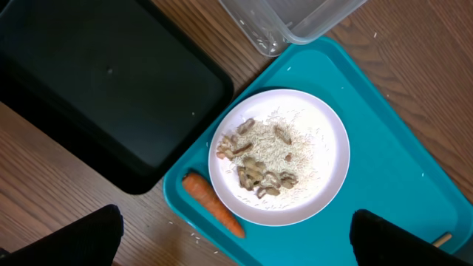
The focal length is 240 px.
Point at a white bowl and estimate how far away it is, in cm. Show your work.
Location: (288, 100)
Edges: (228, 208), (329, 107)
Size in pixels = sqrt((329 - 228)^2 + (208 - 107)^2) = 143 px
Actual size: about 18.7 cm
Depth = focal length * actual size / size in pixels = 240 * 18.7 / 143 = 31.4 cm
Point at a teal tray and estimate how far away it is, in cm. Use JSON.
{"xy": [397, 185], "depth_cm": 35.5}
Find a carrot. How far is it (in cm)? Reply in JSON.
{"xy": [197, 187], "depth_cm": 30.7}
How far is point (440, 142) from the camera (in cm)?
34.8
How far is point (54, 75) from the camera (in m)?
0.287
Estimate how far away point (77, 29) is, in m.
0.279
